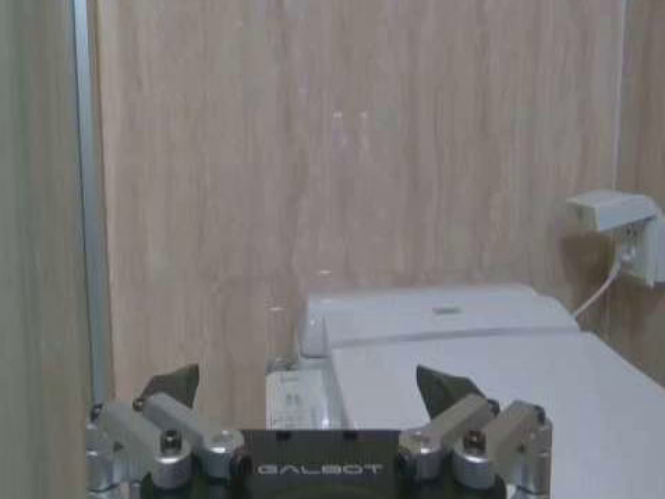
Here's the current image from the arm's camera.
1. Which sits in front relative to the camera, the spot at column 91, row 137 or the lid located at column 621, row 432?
the lid located at column 621, row 432
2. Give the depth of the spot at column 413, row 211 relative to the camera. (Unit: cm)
96.0 centimeters
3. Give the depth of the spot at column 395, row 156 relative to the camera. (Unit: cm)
94.1 centimeters
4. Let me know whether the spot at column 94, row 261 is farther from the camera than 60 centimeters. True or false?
true
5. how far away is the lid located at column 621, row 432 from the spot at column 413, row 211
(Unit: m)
0.510 meters
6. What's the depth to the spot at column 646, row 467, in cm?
47.3 centimeters
